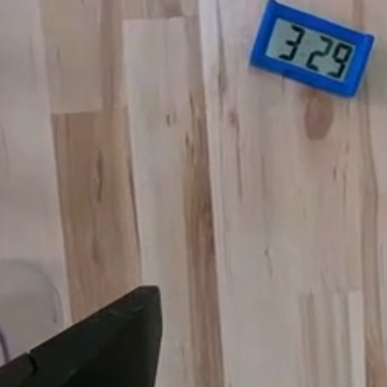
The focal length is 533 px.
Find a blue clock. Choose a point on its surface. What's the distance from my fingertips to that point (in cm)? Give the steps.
Where the fingertips would meet: at (302, 321), depth ~ 11.0 cm
Blue clock: at (310, 49), depth ~ 29.3 cm
Ahead = object depth - fingertip depth = 29.3 - 11.0 = 18.3 cm
Right of the fingertips ~ 2.2 cm
Down from the fingertips ~ -11.8 cm
Total distance = sqrt(ahead**2 + right**2 + down**2) = sqrt(18.3**2 + 2.2**2 + (-11.8)**2) = 21.9 cm
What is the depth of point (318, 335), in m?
0.326
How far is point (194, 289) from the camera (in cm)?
31.8
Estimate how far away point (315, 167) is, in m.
0.314
